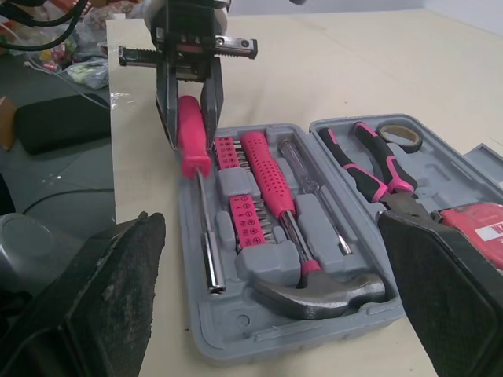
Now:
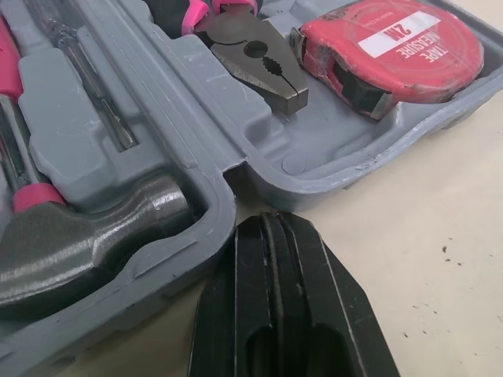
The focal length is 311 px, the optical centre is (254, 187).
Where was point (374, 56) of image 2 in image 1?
[484, 240]
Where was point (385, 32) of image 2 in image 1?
[492, 227]
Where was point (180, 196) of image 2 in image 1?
[383, 285]
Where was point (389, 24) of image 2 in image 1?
[495, 222]
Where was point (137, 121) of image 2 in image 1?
[354, 242]
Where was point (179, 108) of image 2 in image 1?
[379, 242]
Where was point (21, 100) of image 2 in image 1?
[300, 218]
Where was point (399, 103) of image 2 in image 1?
[498, 269]
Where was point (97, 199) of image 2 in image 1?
[338, 275]
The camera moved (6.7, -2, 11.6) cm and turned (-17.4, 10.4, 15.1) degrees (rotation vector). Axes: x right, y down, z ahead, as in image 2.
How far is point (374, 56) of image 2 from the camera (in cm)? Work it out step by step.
In image 1: (484, 240)
Lens distortion: small
Without the rotation = (484, 240) rotated by (17.4, -10.4, -15.1) degrees = (404, 95)
Disparity in y = 95 − 56 = 39 px
Pixels from centre = 95 − 187 = -92 px
Depth = (focal length × move down − pixels from centre × move ahead) / disparity = (311 × (-2) − (-92) × 11.6) / 39 = (-622 − (-1067.2)) / 39 = 445.2 / 39 = 11.4 cm
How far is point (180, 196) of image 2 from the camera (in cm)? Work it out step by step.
In image 1: (383, 285)
Lens distortion: small
Without the rotation = (383, 285) rotated by (17.4, -10.4, -15.1) degrees = (325, 159)
Disparity in x = 325 − 180 = 145 px
Pixels from centre = 325 − 254 = 71 px
Depth = (focal length × move right − pixels from centre × move ahead) / disparity = (311 × 6.7 − 71 × 11.6) / 145 = (2083.7 − 823.6) / 145 = 1260.1 / 145 = 8.7 cm
